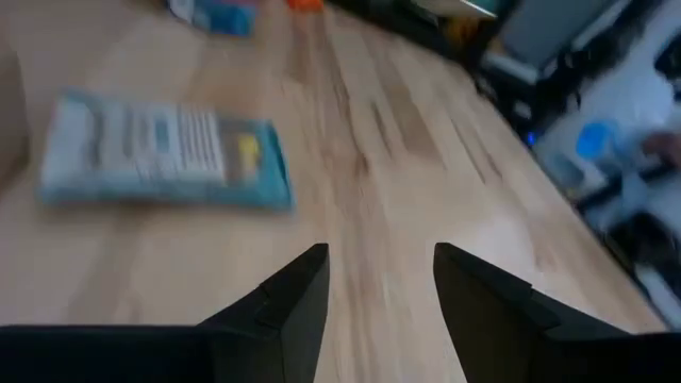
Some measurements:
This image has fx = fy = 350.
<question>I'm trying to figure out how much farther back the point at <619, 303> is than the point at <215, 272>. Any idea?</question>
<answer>I'd say 140 mm.</answer>
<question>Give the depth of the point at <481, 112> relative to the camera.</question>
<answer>I'd say 498 mm.</answer>
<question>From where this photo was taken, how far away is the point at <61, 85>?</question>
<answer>Its depth is about 188 mm.</answer>
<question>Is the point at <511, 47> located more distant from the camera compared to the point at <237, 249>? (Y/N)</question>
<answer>Y</answer>
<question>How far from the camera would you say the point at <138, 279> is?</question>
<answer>135 mm from the camera.</answer>
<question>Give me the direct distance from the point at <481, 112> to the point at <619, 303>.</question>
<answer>It comes to 299 mm.</answer>
